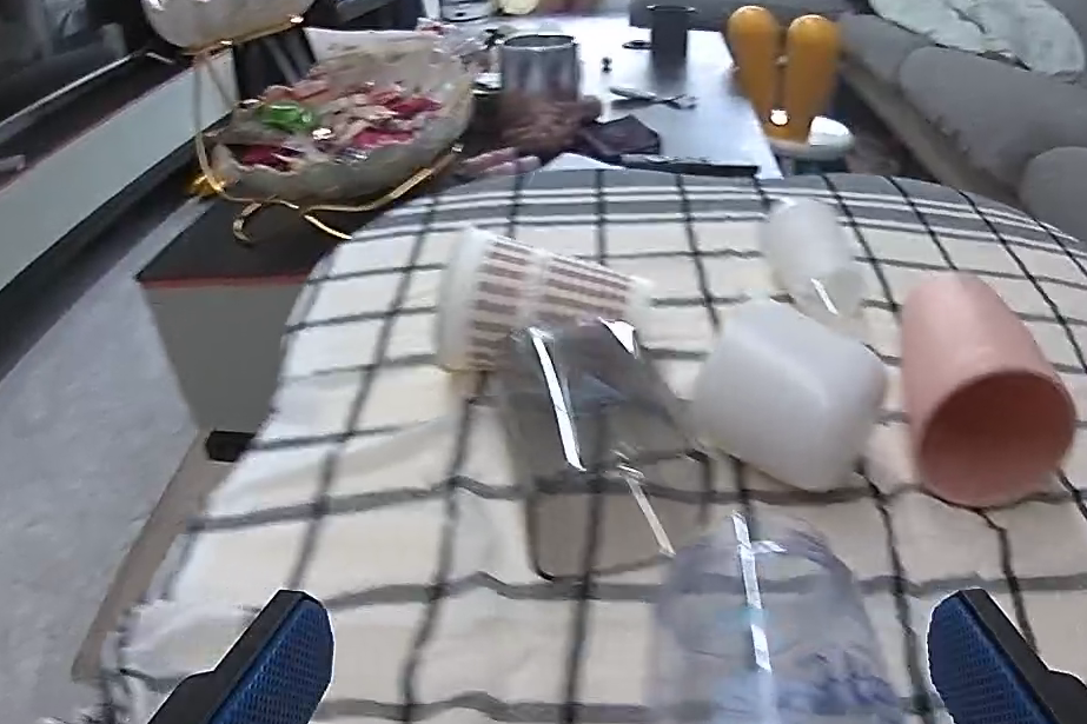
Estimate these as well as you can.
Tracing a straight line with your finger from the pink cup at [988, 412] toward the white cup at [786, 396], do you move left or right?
left

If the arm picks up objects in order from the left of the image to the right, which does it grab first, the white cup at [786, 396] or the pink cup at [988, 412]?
the white cup

